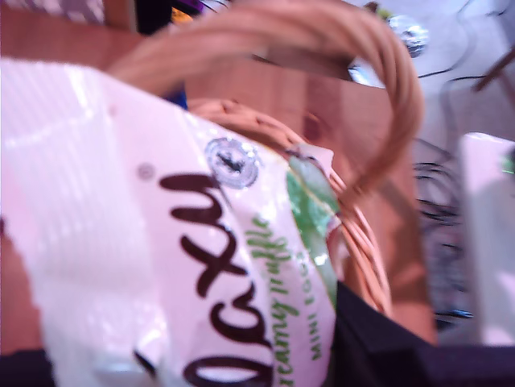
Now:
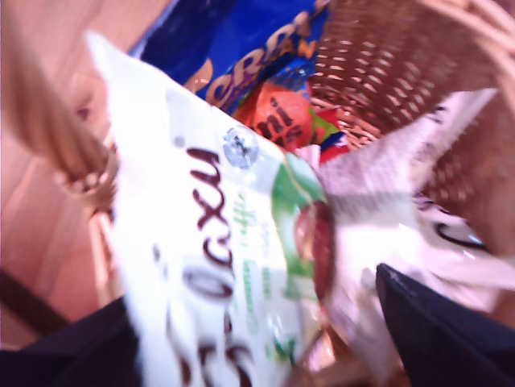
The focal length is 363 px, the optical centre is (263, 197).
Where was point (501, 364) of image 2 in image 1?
on the gripper
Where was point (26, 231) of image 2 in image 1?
out of view
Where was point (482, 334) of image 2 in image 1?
on the gripper
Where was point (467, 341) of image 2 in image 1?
on the gripper
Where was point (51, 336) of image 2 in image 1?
on the gripper
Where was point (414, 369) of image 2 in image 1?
on the gripper
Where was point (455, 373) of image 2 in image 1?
on the gripper
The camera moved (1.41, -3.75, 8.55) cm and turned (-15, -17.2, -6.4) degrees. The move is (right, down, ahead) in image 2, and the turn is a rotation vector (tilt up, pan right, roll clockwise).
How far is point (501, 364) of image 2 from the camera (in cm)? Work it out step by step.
In image 1: it moves with the camera, so can't triangulate
Estimated depth ≈ 7.1 cm
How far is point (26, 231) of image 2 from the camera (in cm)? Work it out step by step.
In image 1: out of view, so can't triangulate
Estimated depth ≈ 26.5 cm
